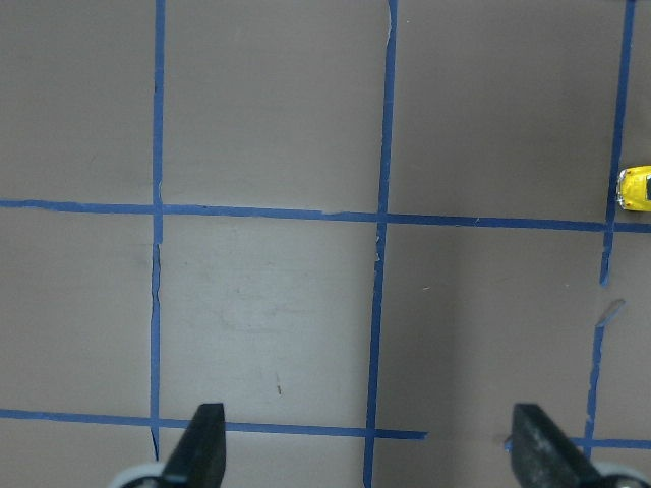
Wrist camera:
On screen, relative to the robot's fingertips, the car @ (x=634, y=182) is higher.
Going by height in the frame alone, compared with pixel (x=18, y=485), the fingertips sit higher.
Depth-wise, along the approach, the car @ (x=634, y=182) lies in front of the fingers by 33 centimetres.
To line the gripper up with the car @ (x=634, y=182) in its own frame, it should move 29 centimetres to the right and 9 centimetres up.
